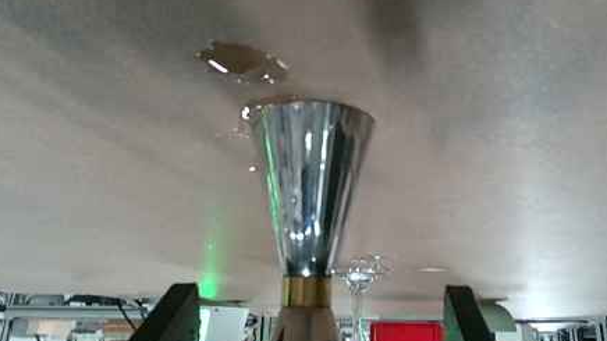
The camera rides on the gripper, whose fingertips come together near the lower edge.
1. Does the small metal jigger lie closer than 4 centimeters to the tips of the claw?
no
